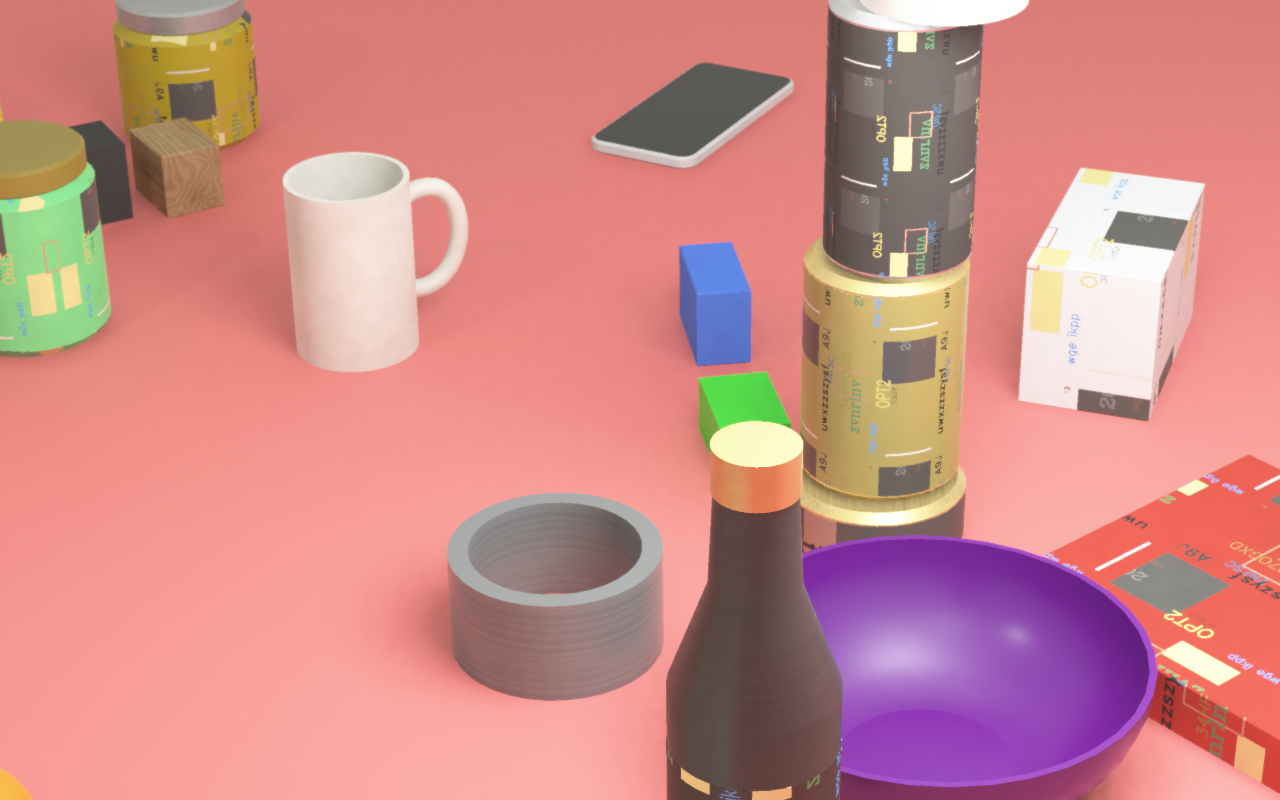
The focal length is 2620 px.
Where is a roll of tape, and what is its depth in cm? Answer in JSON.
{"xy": [562, 627], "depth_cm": 110.1}
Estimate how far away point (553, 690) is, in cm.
111.6
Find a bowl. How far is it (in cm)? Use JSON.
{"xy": [976, 670], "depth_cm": 111.3}
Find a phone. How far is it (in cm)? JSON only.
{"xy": [692, 115], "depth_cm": 167.0}
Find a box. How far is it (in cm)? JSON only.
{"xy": [1110, 293], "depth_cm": 130.1}
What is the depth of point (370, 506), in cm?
126.3
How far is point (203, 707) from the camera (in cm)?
111.7
